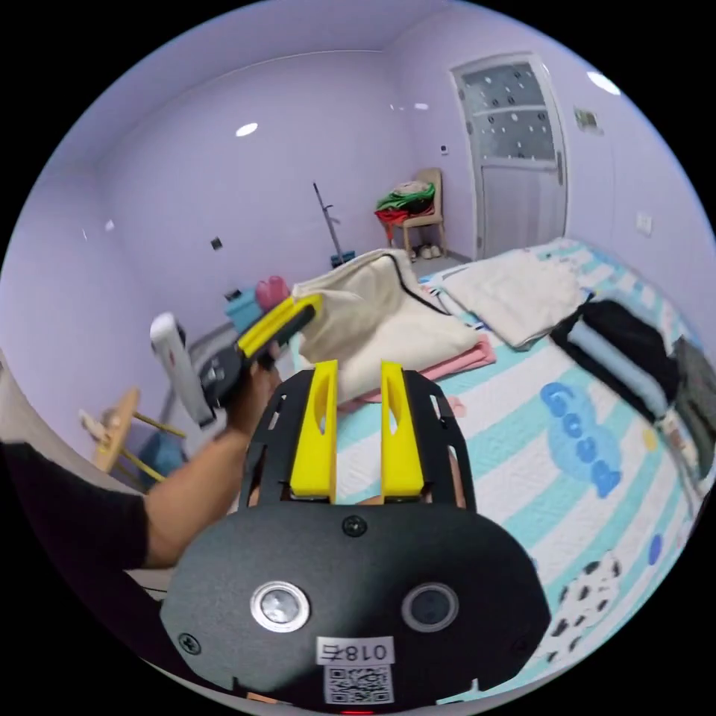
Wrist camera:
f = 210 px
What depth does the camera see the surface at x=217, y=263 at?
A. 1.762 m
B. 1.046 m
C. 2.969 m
A
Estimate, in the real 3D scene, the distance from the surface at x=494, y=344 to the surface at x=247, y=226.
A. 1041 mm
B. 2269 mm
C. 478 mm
B
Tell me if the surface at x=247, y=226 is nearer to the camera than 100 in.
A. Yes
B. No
A
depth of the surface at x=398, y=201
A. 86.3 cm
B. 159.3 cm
B
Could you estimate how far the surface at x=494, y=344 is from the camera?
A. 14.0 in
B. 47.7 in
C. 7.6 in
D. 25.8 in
A
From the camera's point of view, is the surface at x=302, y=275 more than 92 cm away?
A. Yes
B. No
A
